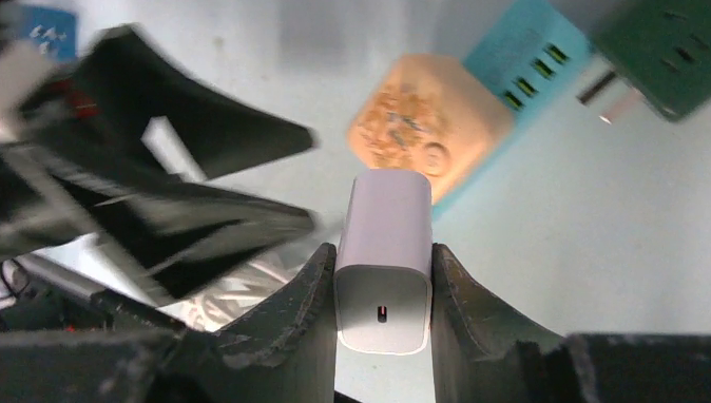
**Question:** Estimate how far from the lens pixel x=637, y=10 is.
A) 179 millimeters
B) 108 millimeters
C) 296 millimeters
**Answer:** A) 179 millimeters

**Question:** Which sits further from the lens, pixel x=495, y=187 or pixel x=295, y=229?
A) pixel x=495, y=187
B) pixel x=295, y=229
**Answer:** A) pixel x=495, y=187

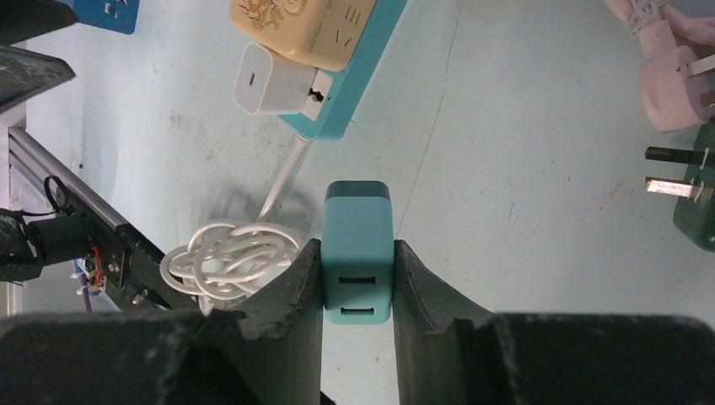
**Question:** Estimate how far from the lens pixel x=161, y=179 is.
A) 424 millimeters
B) 60 millimeters
C) 116 millimeters
D) 222 millimeters
**Answer:** A) 424 millimeters

**Question:** Which sits further from the lens, pixel x=83, y=213 or pixel x=259, y=127?
A) pixel x=259, y=127
B) pixel x=83, y=213
**Answer:** B) pixel x=83, y=213

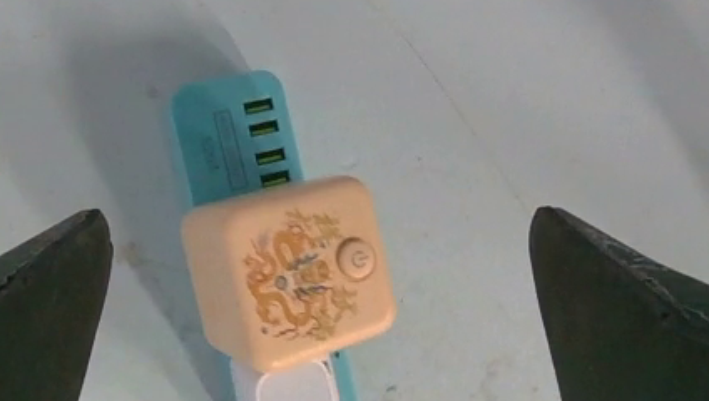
**Question:** Estimate how far from the lens pixel x=647, y=316 is.
A) 98 millimeters
B) 215 millimeters
C) 473 millimeters
**Answer:** A) 98 millimeters

**Question:** Which sits further from the lens, pixel x=42, y=17 or pixel x=549, y=44?
A) pixel x=549, y=44
B) pixel x=42, y=17
**Answer:** A) pixel x=549, y=44

